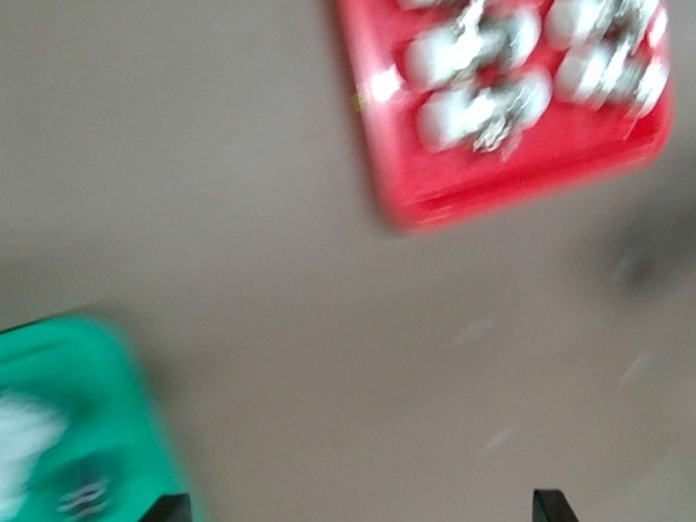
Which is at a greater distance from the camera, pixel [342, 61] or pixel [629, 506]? pixel [629, 506]
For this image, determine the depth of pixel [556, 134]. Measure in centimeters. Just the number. 55.3
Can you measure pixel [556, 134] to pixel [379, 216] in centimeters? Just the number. 20.3
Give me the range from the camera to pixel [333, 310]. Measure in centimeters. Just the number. 49.7
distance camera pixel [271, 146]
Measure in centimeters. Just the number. 46.1
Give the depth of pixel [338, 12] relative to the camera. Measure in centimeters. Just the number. 46.5
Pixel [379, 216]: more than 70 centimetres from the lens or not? Nope
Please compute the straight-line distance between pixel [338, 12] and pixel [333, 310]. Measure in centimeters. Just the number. 24.1
